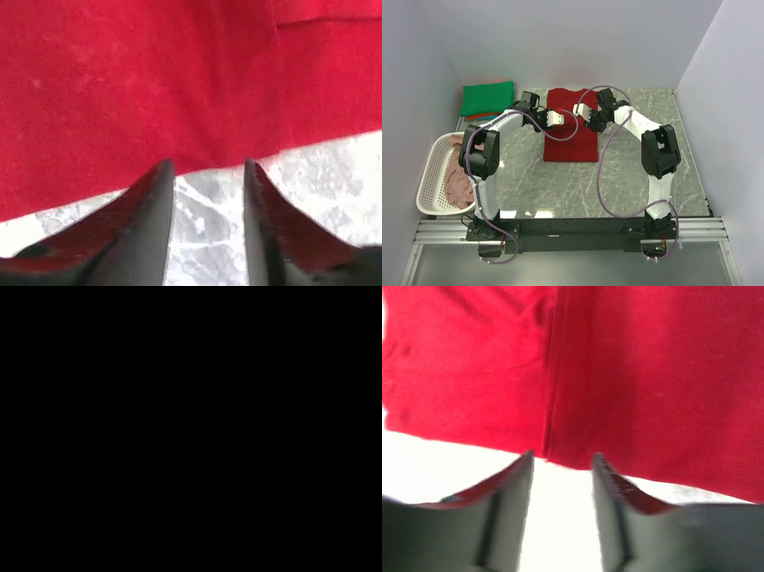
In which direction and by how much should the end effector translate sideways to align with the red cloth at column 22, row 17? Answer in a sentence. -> The sideways correction needed to align the end effector with the red cloth at column 22, row 17 is 7.0 cm to the left.
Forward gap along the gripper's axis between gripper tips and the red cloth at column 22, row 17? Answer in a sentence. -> Depth-wise, along the approach, the red cloth at column 22, row 17 lies in front of the fingers by 5.1 cm.
